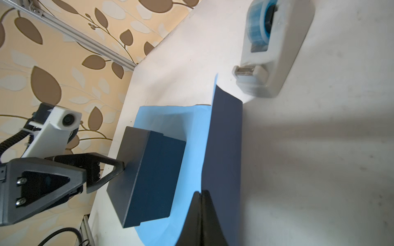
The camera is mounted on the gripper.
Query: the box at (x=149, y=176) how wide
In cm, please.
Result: Around 10.6 cm across.
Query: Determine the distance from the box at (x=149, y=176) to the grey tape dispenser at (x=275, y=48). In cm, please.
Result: About 23.1 cm.
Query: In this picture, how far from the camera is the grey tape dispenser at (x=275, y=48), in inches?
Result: The camera is 5.8 in from the grey tape dispenser at (x=275, y=48).
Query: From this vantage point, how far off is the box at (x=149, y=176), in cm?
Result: Somewhere near 21.3 cm.
